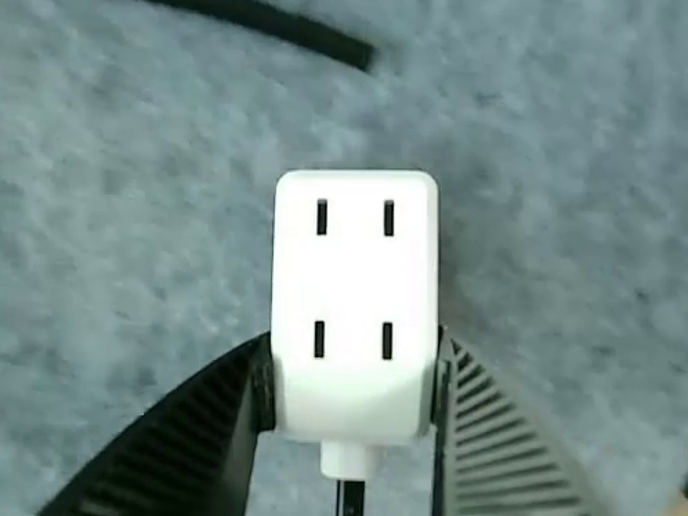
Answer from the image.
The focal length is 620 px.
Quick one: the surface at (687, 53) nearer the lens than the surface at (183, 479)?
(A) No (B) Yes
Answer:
A
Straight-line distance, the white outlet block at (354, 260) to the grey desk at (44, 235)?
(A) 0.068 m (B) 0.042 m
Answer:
A
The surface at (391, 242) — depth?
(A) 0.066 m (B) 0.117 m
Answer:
B
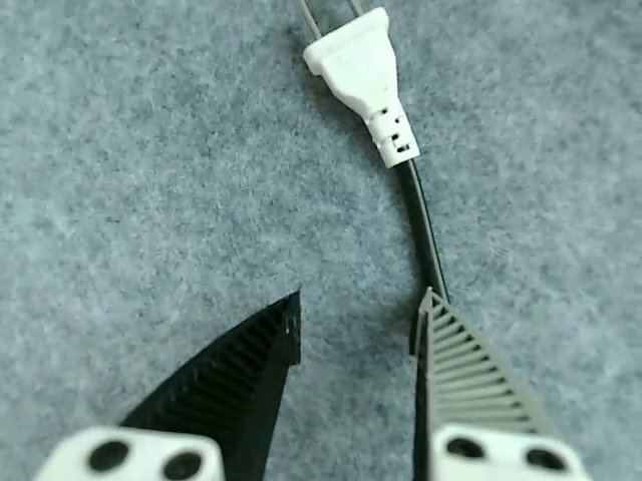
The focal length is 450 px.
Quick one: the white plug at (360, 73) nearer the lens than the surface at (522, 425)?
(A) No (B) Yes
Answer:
A
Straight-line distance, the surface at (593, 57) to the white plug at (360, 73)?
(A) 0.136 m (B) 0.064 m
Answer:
B
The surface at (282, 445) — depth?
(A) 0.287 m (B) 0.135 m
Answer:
B
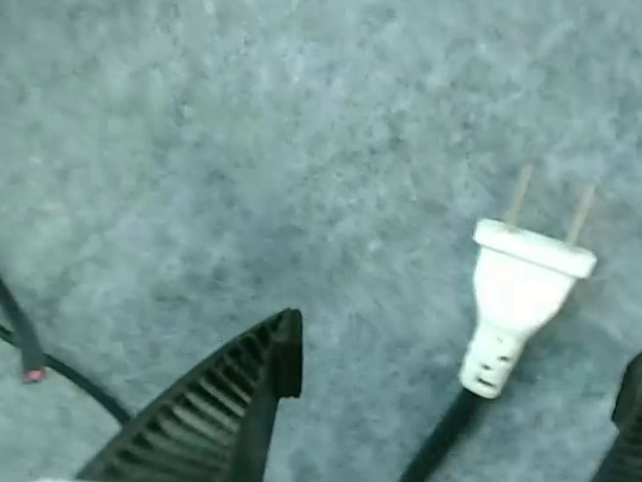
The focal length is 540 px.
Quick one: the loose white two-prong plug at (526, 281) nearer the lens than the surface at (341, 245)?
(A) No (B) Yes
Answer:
B
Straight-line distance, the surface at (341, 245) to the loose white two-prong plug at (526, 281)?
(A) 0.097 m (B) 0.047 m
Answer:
B
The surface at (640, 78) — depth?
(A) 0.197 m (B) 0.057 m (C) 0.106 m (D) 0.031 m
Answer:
C
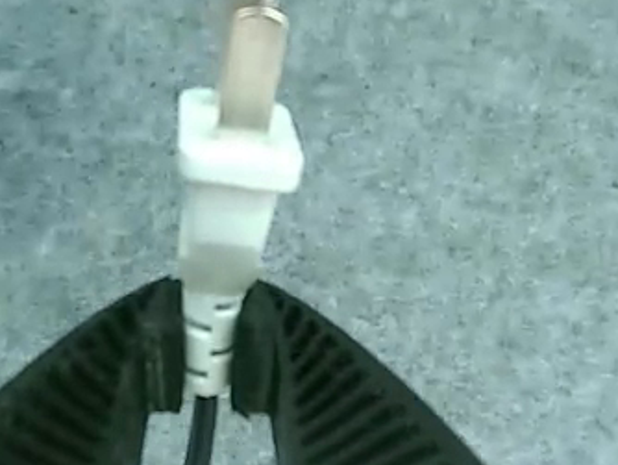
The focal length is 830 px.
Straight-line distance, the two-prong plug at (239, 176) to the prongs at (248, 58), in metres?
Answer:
0.015 m.
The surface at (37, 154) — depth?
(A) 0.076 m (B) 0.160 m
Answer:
B
